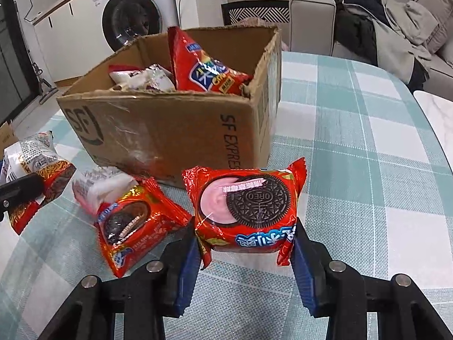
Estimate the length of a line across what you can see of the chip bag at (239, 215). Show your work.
Physical size ≈ 4.7 cm
Edge pixels: (194, 219), (296, 211)
Size in pixels = √((296 − 194)² + (219 − 211)²) = 102 px
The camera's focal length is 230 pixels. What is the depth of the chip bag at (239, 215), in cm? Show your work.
Depth = focal length × physical size ÷ size in pixels = 230 × 4.7 ÷ 102 = 10.6 cm
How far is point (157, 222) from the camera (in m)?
0.18
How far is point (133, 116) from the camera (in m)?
0.17
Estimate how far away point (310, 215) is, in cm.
20.6
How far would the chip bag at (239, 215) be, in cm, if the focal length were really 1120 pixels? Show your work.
Depth = focal length × physical size ÷ size in pixels = 1120 × 4.7 ÷ 102 = 51.6 cm
